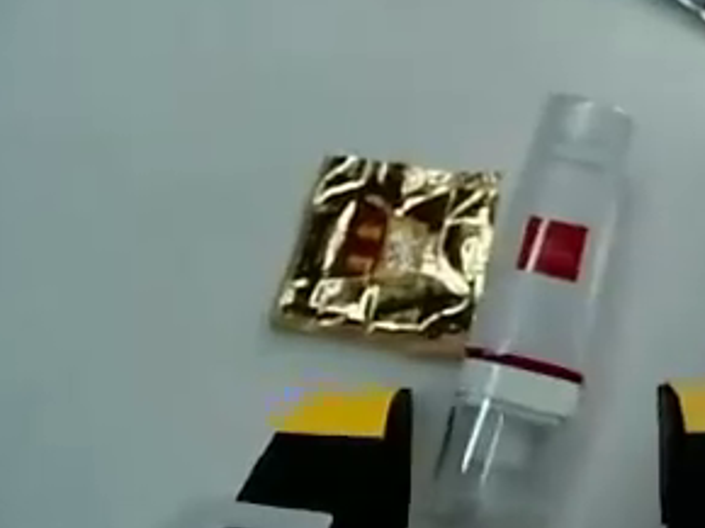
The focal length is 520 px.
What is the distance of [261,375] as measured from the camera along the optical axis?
156 millimetres

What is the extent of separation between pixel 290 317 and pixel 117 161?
120 mm

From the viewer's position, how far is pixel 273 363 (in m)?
0.16

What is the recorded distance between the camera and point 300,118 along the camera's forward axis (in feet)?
0.65

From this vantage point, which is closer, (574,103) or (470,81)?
(574,103)

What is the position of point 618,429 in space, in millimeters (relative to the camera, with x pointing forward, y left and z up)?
(120, -67, -47)

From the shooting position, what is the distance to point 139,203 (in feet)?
0.66

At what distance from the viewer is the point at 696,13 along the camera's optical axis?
16.8cm

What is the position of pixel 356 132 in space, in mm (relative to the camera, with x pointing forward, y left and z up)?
(186, -1, 48)

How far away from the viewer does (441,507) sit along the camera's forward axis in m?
0.13

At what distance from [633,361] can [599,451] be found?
27 millimetres

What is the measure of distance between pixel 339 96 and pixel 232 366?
0.359 ft

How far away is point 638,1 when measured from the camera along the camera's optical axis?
181 millimetres

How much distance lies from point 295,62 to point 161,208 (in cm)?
8.5

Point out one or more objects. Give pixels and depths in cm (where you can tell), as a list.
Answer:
- gold sachet (392, 251): 15.9 cm
- round white table (171, 57): 24.1 cm
- clear bottle (538, 264)

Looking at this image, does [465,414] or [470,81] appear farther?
[470,81]

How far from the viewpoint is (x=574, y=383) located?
0.350ft
